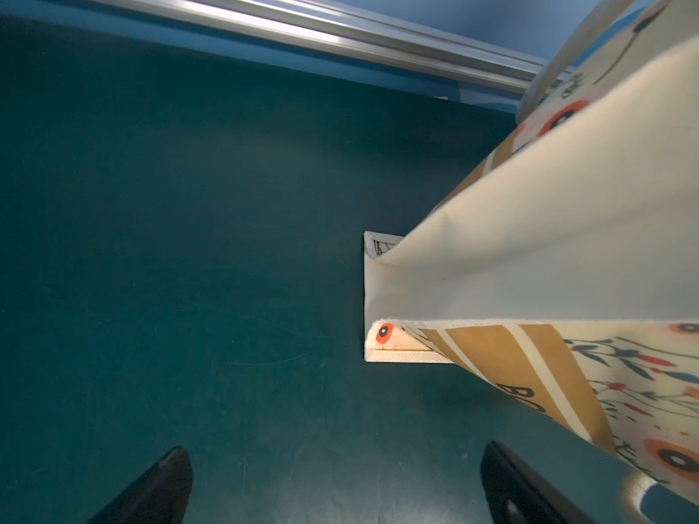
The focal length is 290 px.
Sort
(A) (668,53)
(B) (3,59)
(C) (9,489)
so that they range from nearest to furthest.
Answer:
(A) (668,53)
(C) (9,489)
(B) (3,59)

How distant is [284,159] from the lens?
0.341 meters

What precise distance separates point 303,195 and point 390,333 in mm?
171

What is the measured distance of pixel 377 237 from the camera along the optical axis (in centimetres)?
34.0

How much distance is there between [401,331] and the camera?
1.009ft

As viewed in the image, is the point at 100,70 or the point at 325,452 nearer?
the point at 325,452

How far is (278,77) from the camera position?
14.79 inches

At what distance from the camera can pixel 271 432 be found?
24.7cm

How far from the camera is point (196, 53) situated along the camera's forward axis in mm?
348

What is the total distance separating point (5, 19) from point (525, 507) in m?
0.528

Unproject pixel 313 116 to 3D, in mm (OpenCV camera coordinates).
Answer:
(-48, -170, 374)

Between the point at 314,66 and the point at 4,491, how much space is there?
1.577ft

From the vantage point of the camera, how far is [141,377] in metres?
0.228

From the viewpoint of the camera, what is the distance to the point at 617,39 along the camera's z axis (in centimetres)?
18.1

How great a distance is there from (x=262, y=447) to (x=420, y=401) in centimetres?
16.0

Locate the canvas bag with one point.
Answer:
(555, 254)

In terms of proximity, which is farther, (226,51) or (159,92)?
(226,51)

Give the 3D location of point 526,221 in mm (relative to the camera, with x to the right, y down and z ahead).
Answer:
(122, -26, 212)
